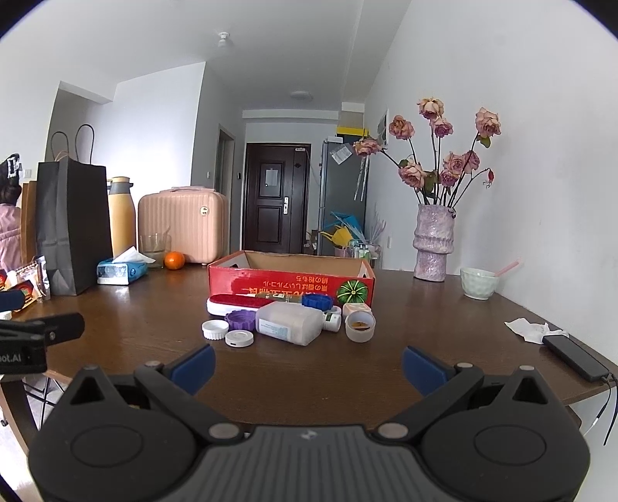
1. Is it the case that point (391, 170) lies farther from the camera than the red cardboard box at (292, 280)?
yes
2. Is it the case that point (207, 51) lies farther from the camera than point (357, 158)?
no
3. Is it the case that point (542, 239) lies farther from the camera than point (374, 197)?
no
